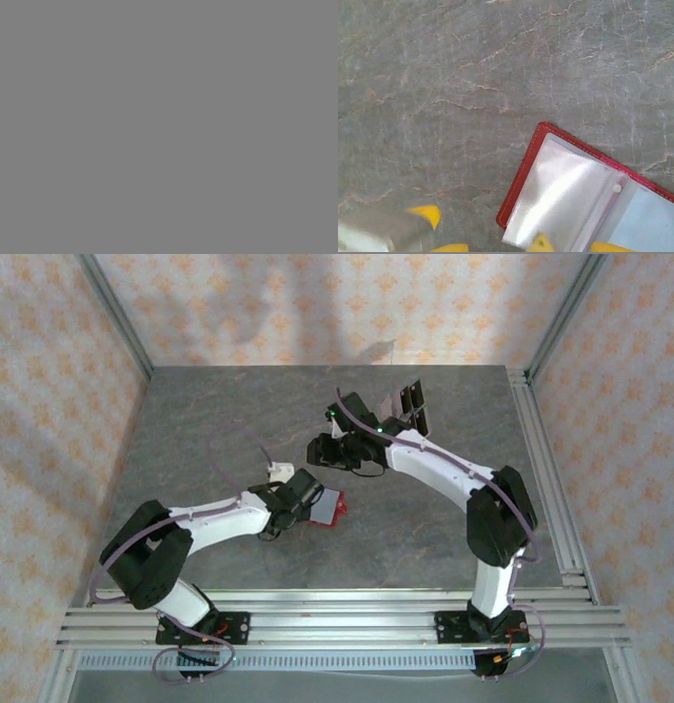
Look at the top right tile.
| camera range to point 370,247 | 11.9 centimetres |
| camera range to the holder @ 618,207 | 21.3 centimetres |
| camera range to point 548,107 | 25.0 centimetres |
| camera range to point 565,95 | 24.1 centimetres |
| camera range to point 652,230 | 19.5 centimetres |
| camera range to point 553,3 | 24.9 centimetres |
